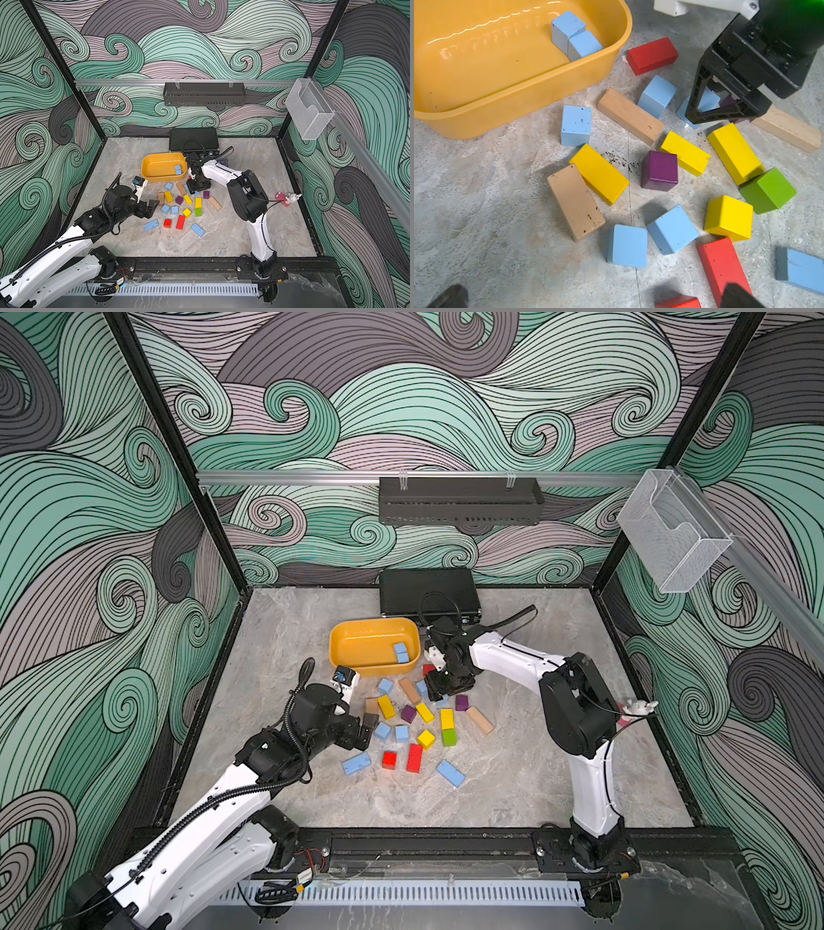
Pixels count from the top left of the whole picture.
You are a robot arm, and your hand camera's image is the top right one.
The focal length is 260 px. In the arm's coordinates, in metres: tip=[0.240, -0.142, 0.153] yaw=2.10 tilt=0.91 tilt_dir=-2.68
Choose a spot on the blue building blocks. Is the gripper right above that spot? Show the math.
Blue building blocks: at (627, 245)
Where the gripper would land: (580, 281)
Offset right in the picture ≈ 0.039 m
Offset up in the picture ≈ 0.026 m
Picture right, in the arm's axes = (cos(yaw), sin(yaw)) = (cos(2.10), sin(2.10)) = (-0.505, 0.863)
Picture up, in the arm's axes = (-sin(yaw), cos(yaw)) = (-0.863, -0.505)
Move = offset right × picture right + offset up × picture up = 0.039 × (-0.505, 0.863) + 0.026 × (-0.863, -0.505) = (-0.042, 0.021) m
Target = tip + move = (0.240, -0.142) + (-0.042, 0.021) = (0.198, -0.121) m
Length of the move = √((-0.042)² + 0.021²) = 0.047 m
Lined up (within 0.02 m)? 0.047 ≥ 0.02, so no
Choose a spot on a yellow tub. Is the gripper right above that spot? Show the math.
Yellow tub: at (486, 121)
Where the gripper would land: (580, 281)
Offset right in the picture ≈ -0.092 m
Offset up in the picture ≈ 0.130 m
Picture right, in the arm's axes = (cos(yaw), sin(yaw)) = (cos(2.10), sin(2.10)) = (-0.505, 0.863)
Picture up, in the arm's axes = (-sin(yaw), cos(yaw)) = (-0.863, -0.505)
Move = offset right × picture right + offset up × picture up = -0.092 × (-0.505, 0.863) + 0.130 × (-0.863, -0.505) = (-0.066, -0.145) m
Target = tip + move = (0.240, -0.142) + (-0.066, -0.145) = (0.174, -0.287) m
Length of the move = √((-0.066)² + (-0.145)²) = 0.159 m
Lined up (within 0.02 m)? 0.159 ≥ 0.02, so no
